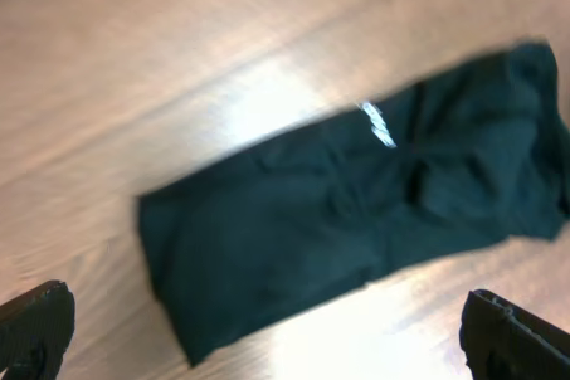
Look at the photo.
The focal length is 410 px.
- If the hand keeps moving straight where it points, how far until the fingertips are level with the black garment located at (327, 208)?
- 245 millimetres
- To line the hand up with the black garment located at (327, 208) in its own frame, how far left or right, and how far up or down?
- Right: 53 millimetres, down: 132 millimetres
